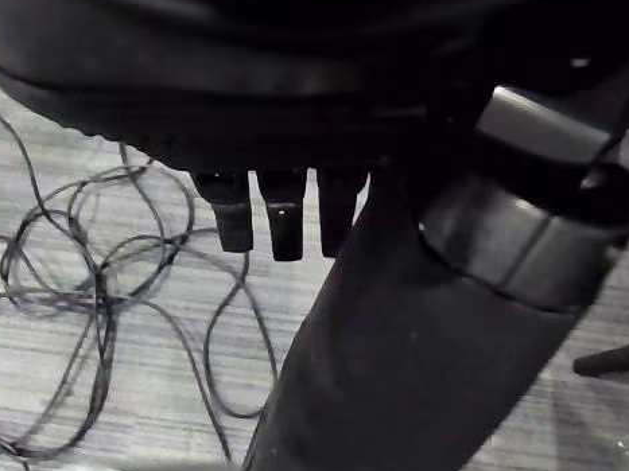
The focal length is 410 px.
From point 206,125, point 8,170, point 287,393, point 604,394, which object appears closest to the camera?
point 206,125

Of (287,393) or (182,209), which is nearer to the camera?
(287,393)

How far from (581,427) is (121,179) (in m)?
0.85

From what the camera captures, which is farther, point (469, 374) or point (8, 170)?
point (8, 170)

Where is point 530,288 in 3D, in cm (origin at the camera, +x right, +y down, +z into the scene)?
(3.2, 0.8, 5.9)

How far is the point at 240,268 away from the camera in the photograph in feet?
2.23

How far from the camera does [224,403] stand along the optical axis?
60.2 cm

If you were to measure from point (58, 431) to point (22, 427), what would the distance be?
0.06 meters

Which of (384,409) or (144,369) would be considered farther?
(144,369)

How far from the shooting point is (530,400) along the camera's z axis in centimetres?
59.5

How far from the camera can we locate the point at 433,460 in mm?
85

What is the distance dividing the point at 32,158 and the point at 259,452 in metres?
0.84

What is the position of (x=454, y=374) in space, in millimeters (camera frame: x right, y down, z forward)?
(25, 25, 72)

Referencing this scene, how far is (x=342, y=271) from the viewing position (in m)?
0.08

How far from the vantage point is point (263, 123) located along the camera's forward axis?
0.218 ft

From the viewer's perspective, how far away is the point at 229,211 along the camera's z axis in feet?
0.46

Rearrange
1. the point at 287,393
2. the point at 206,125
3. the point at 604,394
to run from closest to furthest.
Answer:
the point at 206,125
the point at 287,393
the point at 604,394

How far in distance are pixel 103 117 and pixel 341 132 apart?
0.04 metres

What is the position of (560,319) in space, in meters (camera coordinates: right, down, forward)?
(0.042, 0.015, 0.068)

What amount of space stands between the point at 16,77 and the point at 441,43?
6.3 centimetres

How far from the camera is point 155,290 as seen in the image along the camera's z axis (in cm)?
67.0

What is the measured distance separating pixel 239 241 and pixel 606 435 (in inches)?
27.03

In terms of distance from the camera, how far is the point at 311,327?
0.292 feet
